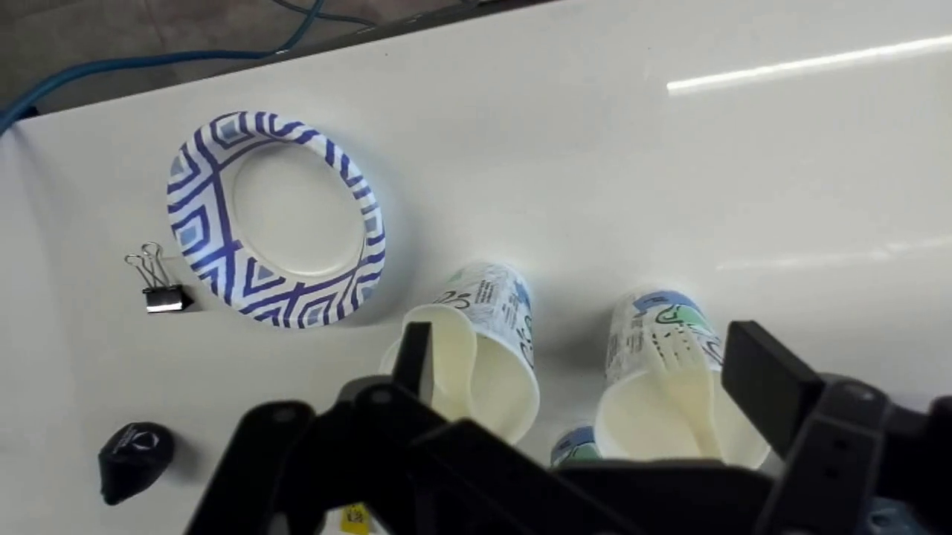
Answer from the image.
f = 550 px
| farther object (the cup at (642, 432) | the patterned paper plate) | patterned paper plate |
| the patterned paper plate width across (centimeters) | 15.2 |
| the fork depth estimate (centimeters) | 26.7 |
